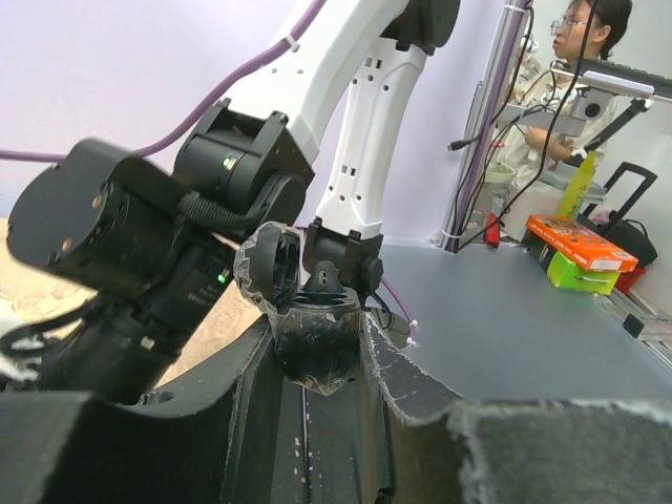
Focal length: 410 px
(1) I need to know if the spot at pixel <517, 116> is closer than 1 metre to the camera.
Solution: Yep
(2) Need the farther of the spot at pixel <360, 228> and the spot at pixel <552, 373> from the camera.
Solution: spot at pixel <552, 373>
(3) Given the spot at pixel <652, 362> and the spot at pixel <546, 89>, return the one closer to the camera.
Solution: spot at pixel <652, 362>
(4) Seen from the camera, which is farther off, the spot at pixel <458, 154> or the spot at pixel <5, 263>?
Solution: spot at pixel <458, 154>
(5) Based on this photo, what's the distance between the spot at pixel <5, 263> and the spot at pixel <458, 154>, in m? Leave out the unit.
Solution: 0.726
